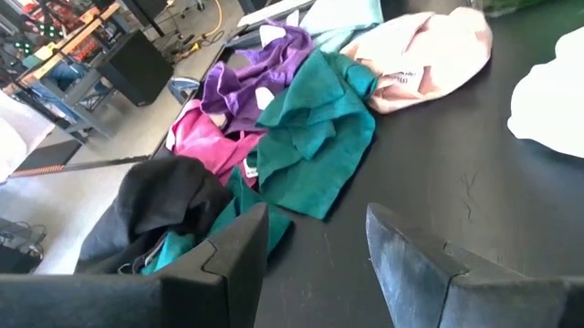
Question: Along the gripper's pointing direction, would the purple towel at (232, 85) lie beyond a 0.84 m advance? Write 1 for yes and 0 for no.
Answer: 0

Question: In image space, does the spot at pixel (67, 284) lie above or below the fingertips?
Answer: below

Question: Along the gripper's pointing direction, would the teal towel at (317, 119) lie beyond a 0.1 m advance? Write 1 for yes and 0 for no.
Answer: 1

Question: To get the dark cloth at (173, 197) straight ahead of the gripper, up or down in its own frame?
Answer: down

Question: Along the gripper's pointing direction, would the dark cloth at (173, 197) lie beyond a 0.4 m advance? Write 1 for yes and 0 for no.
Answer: 0

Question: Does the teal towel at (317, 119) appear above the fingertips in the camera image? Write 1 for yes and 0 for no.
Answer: 1

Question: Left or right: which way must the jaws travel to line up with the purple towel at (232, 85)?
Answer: left

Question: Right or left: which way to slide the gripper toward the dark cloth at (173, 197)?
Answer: left

